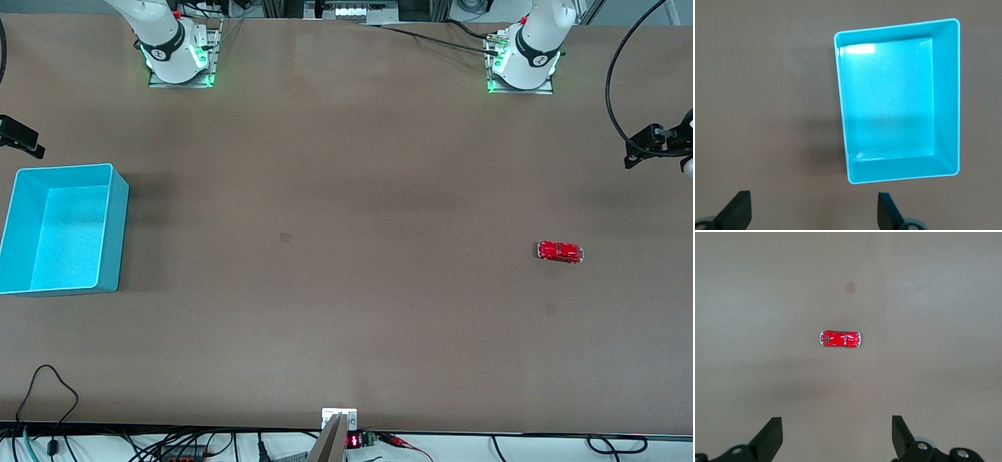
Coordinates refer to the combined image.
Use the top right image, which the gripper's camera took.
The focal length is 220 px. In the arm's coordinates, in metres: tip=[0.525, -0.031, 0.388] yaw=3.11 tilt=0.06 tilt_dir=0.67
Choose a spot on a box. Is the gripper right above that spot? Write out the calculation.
Box: pixel (946, 96)
Spot straight below the gripper: (831, 119)
Error right in the image ≈ 0.254 m
Error up in the image ≈ 0.059 m
Image right, in the arm's axes = (cos(yaw), sin(yaw)) = (cos(3.11), sin(3.11)) = (-1.000, 0.032)
Image up, in the arm's axes = (-sin(yaw), cos(yaw)) = (-0.032, -1.000)
Move = error right * image right + error up * image up = 0.254 * (-1.000, 0.032) + 0.059 * (-0.032, -1.000) = (-0.256, -0.051) m
Goal = tip + move = (0.525, -0.031) + (-0.256, -0.051) = (0.269, -0.082) m
Distance to move = sqrt((-0.256)^2 + (-0.051)^2) = 0.261 m
Lined up (within 0.02 m)? 0.261 >= 0.02, so no
